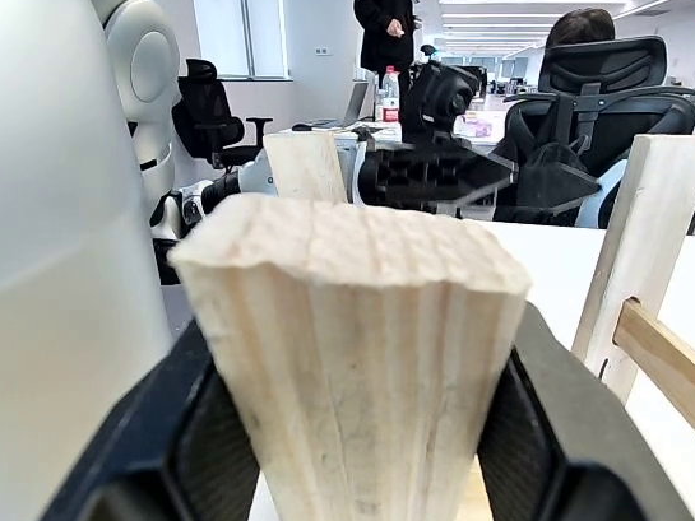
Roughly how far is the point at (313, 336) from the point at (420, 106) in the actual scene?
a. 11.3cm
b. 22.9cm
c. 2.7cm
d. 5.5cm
b
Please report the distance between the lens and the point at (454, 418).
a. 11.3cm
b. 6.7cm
b
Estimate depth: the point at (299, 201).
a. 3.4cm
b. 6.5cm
b
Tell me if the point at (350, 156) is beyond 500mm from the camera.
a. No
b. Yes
a
